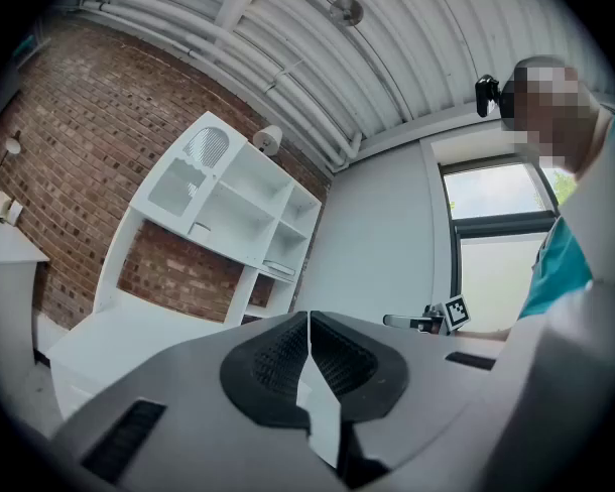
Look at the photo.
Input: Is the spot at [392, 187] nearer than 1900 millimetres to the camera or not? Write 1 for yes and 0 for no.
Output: 1
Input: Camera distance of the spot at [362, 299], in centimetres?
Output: around 97.5 centimetres
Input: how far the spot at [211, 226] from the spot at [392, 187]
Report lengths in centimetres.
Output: around 144.7 centimetres
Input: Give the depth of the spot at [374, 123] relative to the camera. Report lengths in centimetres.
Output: around 131.2 centimetres
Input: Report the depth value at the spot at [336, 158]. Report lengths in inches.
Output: around 56.0 inches
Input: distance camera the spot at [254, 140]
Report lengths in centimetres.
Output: around 98.9 centimetres
